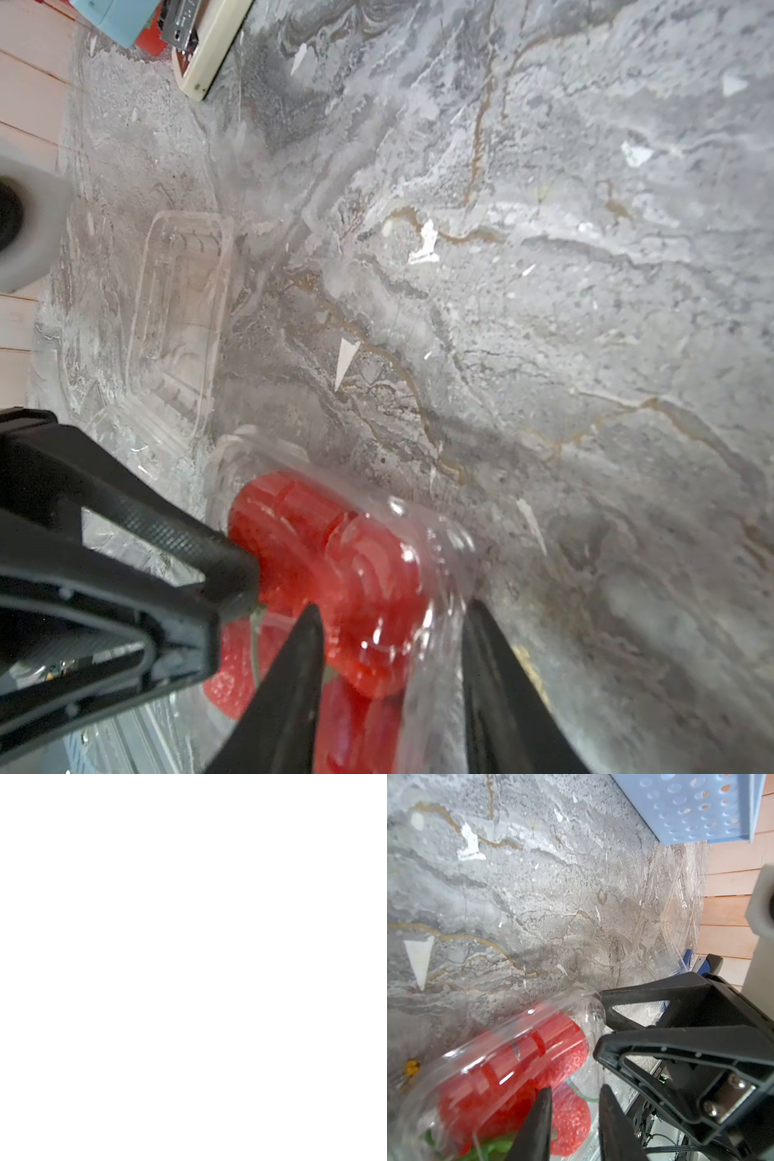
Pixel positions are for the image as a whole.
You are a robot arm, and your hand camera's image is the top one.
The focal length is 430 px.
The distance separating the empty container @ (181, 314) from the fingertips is 225 millimetres.
